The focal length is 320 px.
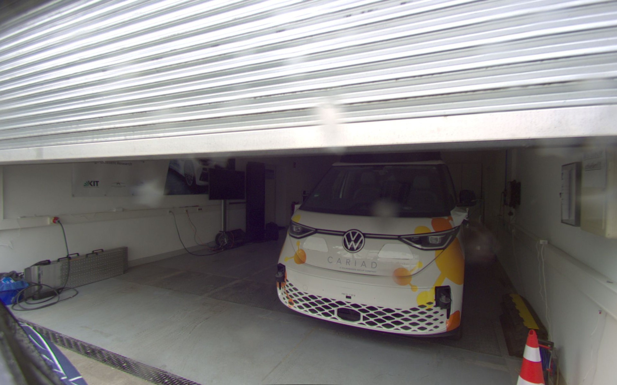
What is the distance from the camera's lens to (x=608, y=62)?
3.67ft

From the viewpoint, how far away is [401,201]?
129 inches

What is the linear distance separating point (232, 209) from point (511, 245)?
19.8ft

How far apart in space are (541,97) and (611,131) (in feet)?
0.84

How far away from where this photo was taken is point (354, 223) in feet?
10.0

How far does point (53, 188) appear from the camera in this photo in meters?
4.63

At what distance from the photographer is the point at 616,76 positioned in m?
1.20

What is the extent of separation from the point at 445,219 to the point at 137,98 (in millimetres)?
2652

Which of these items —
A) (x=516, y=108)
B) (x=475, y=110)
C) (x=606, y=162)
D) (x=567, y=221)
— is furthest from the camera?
(x=567, y=221)

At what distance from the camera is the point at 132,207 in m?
5.78

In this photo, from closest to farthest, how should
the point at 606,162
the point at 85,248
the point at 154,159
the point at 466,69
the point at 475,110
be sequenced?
the point at 466,69 < the point at 475,110 < the point at 606,162 < the point at 154,159 < the point at 85,248

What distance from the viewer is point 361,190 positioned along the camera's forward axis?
5.09 meters

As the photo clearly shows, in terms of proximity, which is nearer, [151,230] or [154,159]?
[154,159]

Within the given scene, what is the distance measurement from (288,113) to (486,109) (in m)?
0.85

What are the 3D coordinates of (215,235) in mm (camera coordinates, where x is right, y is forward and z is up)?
(-2143, 7821, -1031)

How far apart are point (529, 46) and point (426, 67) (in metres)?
0.39

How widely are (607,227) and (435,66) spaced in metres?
1.21

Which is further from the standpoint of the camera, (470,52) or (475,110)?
(475,110)

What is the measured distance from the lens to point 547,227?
317 centimetres

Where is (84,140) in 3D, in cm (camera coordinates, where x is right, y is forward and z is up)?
(-165, 243, 38)

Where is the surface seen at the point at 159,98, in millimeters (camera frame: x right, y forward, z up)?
(-911, 2027, 573)

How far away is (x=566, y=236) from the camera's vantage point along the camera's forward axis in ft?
8.67

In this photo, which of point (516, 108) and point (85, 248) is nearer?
point (516, 108)
